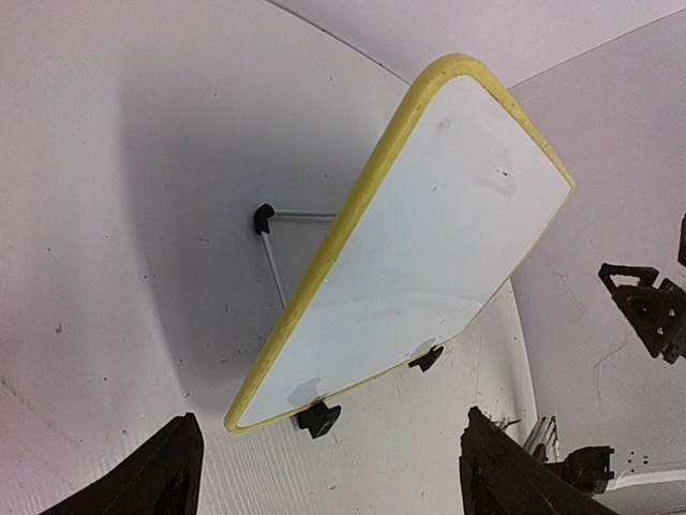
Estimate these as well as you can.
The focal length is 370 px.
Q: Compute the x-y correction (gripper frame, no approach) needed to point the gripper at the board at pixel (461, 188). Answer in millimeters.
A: Right by 52 mm; up by 49 mm
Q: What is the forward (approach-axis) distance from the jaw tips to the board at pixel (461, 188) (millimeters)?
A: 78 mm
